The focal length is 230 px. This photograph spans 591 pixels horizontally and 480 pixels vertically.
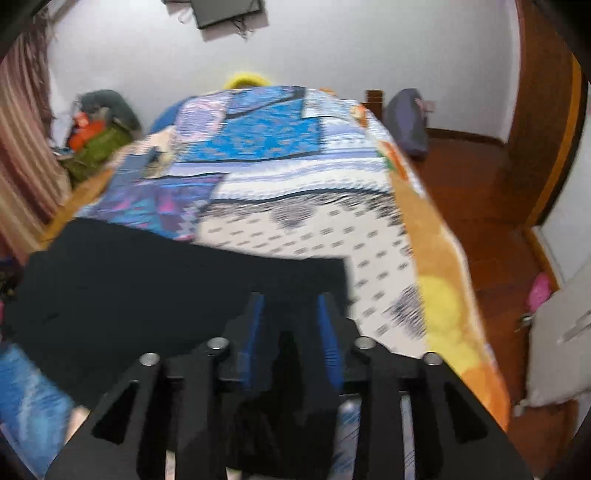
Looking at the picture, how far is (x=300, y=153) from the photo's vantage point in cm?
34.3

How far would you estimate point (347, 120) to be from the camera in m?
0.402

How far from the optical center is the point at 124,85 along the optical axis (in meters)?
1.027

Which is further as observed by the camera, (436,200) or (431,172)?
(431,172)

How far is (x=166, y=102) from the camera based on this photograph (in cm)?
121.6

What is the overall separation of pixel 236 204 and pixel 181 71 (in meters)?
1.487

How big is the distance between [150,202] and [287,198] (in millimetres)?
198

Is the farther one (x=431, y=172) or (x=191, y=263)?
(x=431, y=172)

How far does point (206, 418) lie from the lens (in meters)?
0.043

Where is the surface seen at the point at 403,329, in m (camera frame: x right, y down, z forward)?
(0.094, 0.070, 0.163)

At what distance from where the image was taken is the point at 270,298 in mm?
182

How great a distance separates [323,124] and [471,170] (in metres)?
1.338

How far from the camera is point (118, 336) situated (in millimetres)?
138

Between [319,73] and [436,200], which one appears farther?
[319,73]

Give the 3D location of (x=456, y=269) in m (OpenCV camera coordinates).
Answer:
(0.184, 0.027, 0.201)

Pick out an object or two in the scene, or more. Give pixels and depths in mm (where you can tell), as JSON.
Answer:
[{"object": "pants", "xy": [166, 273], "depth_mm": 187}, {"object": "door", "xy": [546, 147]}]

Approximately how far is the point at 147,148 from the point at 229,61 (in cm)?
97.2

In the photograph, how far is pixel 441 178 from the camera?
105.2 cm
